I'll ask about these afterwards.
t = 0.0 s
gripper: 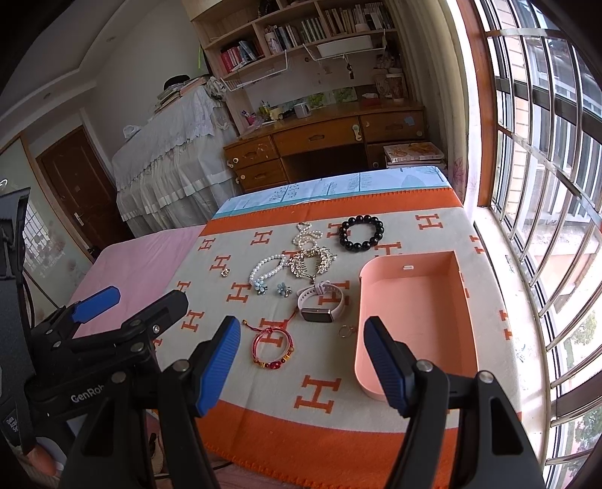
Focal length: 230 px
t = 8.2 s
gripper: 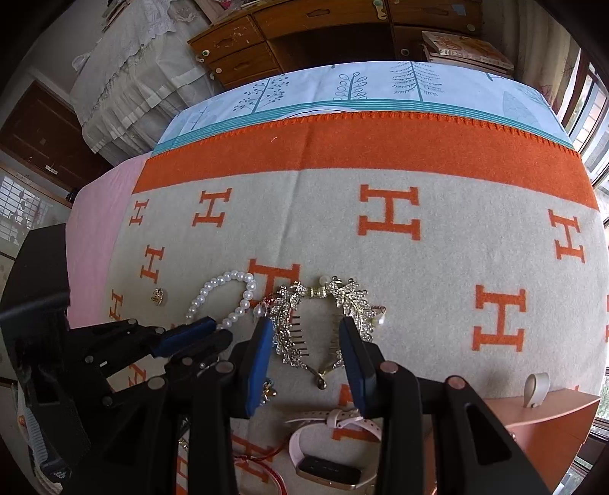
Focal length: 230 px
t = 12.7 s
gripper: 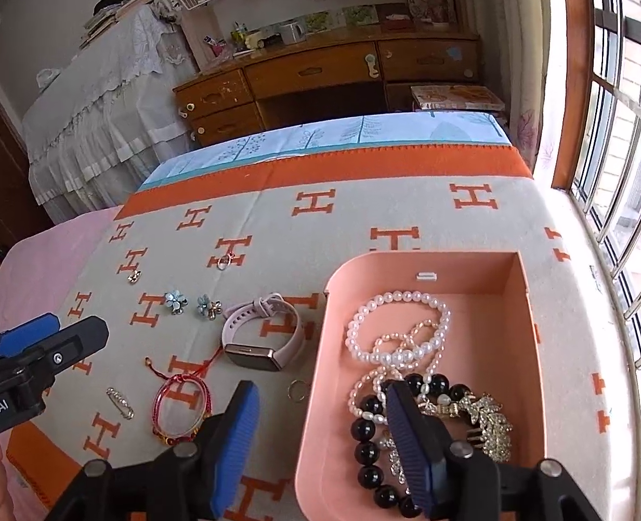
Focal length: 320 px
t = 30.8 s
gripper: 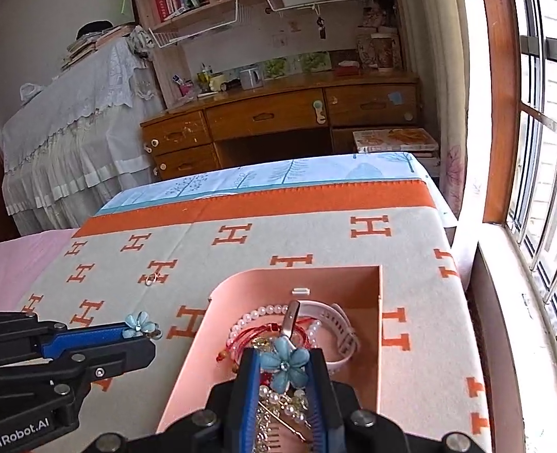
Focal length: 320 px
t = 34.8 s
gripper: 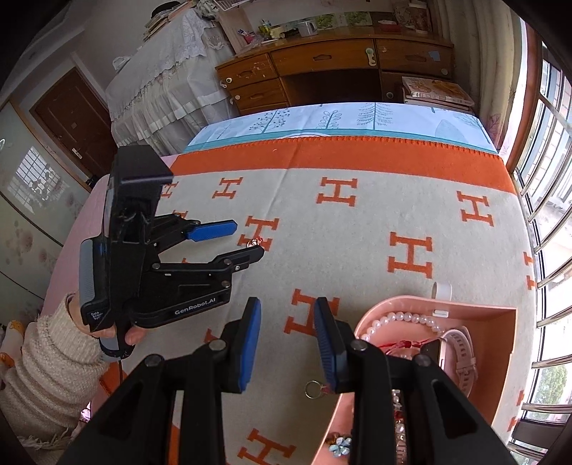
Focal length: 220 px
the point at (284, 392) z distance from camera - 16.6 cm
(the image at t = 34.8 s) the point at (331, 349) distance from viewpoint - 7.7 cm
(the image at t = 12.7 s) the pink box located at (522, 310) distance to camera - 16.7 cm
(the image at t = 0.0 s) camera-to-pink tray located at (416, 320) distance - 25.7 cm
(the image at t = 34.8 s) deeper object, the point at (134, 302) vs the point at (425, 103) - the point at (425, 103)
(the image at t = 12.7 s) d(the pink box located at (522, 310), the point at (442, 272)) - 6.5 cm
